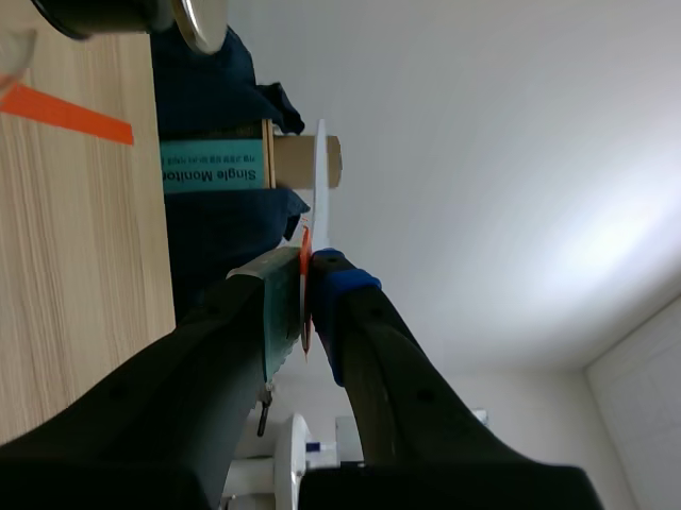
The point at (542,234) lies at roughly 1.39m from the camera.
The camera sees the point at (42,120) at a depth of 0.27m.
The point at (527,417) is at a depth of 2.33m.
The estimated depth of the point at (365,70) from the camera is 0.91m.
